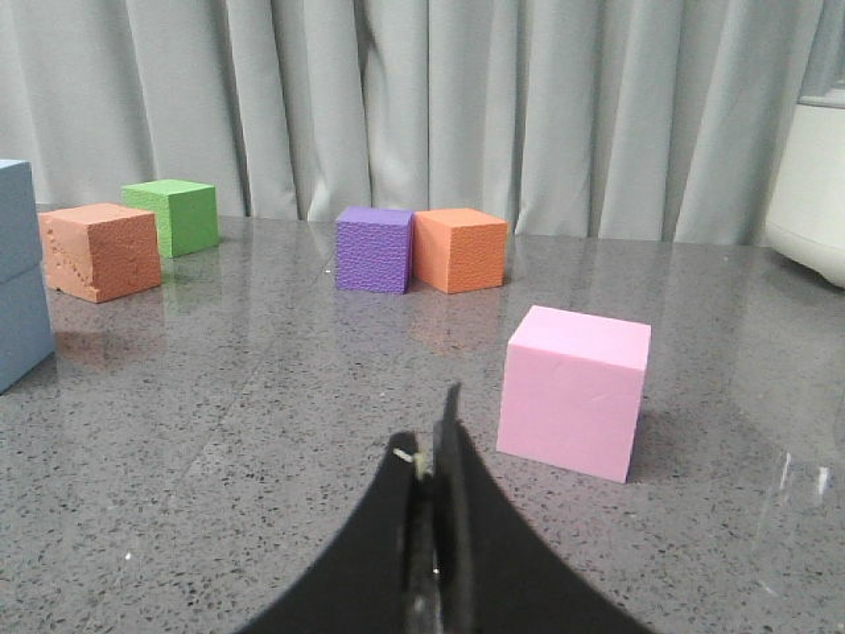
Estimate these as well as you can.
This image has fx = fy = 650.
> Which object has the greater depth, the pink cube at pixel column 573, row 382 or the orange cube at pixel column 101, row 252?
That would be the orange cube.
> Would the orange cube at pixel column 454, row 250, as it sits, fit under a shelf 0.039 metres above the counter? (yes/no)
No.
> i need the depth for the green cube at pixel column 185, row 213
Roughly 0.615 metres from the viewpoint.
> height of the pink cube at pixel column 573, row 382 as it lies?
I'd say 0.060 metres.
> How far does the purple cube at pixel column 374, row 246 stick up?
Its top is 0.059 metres up.
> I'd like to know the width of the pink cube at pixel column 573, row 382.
Looks like 0.062 metres.
